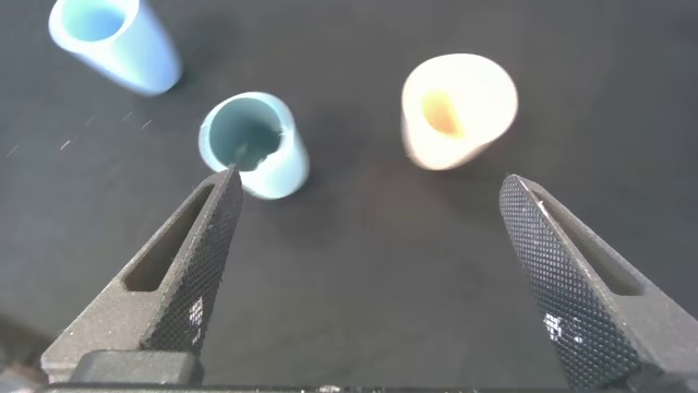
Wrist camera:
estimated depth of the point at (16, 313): 0.367 metres
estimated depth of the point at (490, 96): 0.288 metres
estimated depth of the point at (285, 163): 0.298 metres
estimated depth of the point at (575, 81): 0.390 metres
